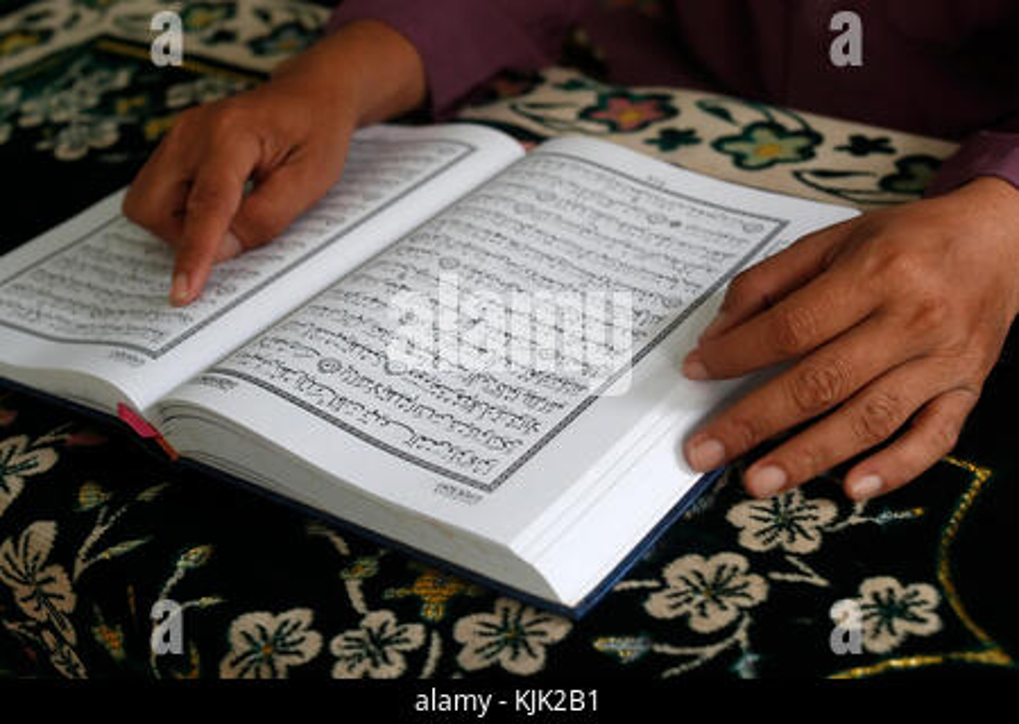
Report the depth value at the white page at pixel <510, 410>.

580mm

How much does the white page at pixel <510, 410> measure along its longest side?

250mm

